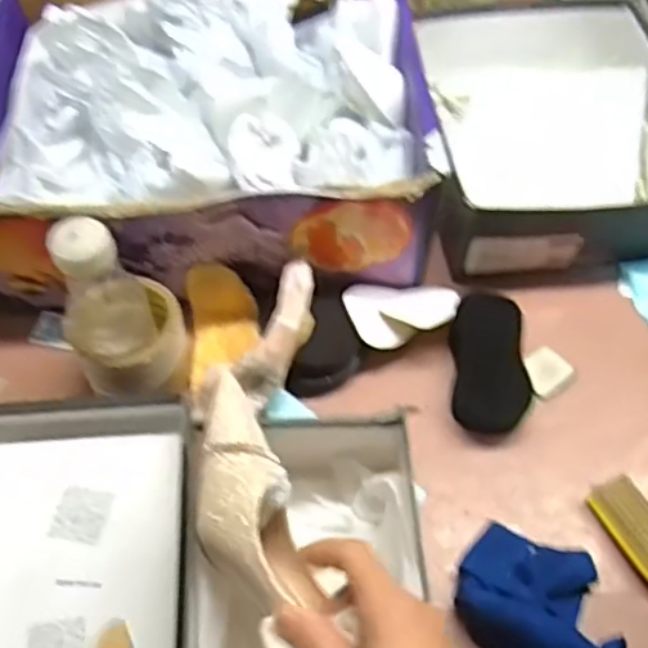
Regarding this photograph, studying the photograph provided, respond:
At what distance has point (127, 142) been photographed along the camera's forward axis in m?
0.697

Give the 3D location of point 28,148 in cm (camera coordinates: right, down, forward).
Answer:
(-26.3, -15.6, 67.5)

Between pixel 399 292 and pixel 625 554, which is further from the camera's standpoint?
pixel 399 292

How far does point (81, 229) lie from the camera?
515 mm

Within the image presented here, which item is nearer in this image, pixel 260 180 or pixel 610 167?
pixel 260 180

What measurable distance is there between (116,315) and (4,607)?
224mm

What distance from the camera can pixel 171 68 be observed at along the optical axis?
2.363 feet

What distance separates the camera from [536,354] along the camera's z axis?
670 millimetres

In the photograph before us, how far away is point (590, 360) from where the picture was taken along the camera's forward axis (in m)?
0.675

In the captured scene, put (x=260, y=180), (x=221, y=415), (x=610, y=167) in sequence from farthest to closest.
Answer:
(x=610, y=167)
(x=260, y=180)
(x=221, y=415)

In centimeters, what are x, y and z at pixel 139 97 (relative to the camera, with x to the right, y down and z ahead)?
(-16.4, -20.1, 67.4)

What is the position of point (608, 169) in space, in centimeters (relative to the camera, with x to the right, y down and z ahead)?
(27.6, -15.0, 74.0)

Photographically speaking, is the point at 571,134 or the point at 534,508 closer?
the point at 534,508

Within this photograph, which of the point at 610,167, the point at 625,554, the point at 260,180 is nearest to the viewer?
the point at 625,554

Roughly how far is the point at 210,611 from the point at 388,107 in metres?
0.454

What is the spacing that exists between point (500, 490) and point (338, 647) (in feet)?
0.905

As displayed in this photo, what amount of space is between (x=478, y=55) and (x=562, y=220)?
0.286 m

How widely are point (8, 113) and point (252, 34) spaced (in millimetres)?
238

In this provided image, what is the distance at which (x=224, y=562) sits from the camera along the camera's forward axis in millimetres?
472

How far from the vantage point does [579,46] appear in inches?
32.96

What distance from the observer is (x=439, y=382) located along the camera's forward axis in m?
0.669

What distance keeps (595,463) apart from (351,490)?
205 millimetres

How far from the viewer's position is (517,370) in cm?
62.8
